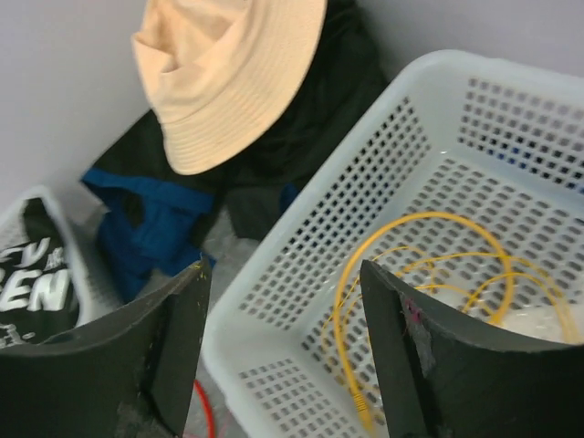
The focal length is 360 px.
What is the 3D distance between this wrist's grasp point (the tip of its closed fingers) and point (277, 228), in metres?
0.163

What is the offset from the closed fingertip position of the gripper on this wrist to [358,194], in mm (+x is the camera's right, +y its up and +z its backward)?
(68, 45, -197)

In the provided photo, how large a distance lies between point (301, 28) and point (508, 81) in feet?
0.625

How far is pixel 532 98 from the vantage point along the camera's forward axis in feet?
0.919

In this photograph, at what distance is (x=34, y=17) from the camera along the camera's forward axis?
1.366 feet

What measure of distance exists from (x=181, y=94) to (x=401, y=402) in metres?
0.331

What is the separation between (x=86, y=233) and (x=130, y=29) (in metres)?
0.304

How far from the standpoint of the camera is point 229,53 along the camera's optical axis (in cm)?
33.6

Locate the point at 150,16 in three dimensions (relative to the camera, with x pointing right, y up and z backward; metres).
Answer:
(-0.164, 0.238, -0.414)

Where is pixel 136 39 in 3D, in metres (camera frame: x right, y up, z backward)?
(-0.176, 0.206, -0.404)

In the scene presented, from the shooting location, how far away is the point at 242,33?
33.2 centimetres

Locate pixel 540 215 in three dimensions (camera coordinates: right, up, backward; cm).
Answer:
(22.9, 0.4, -32.3)

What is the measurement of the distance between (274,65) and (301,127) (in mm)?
68

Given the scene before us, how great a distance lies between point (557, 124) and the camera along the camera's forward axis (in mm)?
282

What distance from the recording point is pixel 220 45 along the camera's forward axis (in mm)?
337

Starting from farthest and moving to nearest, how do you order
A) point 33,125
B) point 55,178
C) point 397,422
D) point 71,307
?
point 55,178 → point 33,125 → point 71,307 → point 397,422

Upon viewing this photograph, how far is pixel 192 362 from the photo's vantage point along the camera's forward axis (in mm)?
120

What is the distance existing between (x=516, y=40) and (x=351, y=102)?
13.8 centimetres

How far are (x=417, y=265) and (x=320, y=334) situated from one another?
0.119 meters

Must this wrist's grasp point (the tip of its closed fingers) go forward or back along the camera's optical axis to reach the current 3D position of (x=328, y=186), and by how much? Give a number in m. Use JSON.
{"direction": "forward", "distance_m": 0.168}

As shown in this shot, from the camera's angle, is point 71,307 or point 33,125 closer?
point 71,307

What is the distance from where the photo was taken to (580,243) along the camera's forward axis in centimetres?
30.3

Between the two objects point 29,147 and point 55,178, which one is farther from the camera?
point 55,178

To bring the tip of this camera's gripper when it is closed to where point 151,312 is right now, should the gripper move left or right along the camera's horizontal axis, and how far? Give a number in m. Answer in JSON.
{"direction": "left", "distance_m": 0.034}

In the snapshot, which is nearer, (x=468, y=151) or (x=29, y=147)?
(x=468, y=151)

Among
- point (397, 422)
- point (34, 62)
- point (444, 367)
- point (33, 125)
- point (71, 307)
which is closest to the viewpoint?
point (444, 367)

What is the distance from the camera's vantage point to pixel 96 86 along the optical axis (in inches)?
19.70
